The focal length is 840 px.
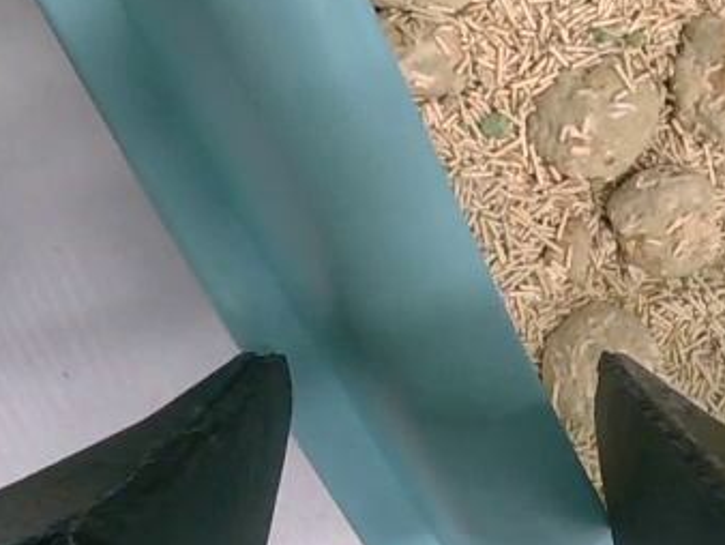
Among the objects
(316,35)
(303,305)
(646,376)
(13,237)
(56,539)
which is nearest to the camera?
(56,539)

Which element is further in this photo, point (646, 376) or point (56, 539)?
point (646, 376)

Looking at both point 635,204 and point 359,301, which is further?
point 635,204

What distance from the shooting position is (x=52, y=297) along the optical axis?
25.0cm

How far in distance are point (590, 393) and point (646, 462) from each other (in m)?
0.13

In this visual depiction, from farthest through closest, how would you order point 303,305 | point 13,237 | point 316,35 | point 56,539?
point 13,237 → point 303,305 → point 316,35 → point 56,539

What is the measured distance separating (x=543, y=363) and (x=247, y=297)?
11.0cm

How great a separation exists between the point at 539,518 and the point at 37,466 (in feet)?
0.57

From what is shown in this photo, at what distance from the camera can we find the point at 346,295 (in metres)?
0.13

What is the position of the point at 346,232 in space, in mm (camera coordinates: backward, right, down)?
(-116, -2, -5)

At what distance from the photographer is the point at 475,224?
0.23m

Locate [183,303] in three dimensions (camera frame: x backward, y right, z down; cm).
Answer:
(-25.2, -5.2, 0.9)

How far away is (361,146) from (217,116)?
3.7cm

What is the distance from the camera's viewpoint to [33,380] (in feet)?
0.83

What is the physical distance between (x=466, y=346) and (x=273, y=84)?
45 mm

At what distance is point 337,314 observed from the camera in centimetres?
13.7

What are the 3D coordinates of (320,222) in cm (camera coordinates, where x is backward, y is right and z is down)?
(-12.0, -0.6, -0.7)

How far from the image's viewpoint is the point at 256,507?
128mm

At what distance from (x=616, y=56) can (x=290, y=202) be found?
0.438 feet

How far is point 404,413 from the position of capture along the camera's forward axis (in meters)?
0.14

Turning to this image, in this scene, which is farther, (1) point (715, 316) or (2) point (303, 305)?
(1) point (715, 316)

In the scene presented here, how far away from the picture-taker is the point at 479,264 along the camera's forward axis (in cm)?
11.5

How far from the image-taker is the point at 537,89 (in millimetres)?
223
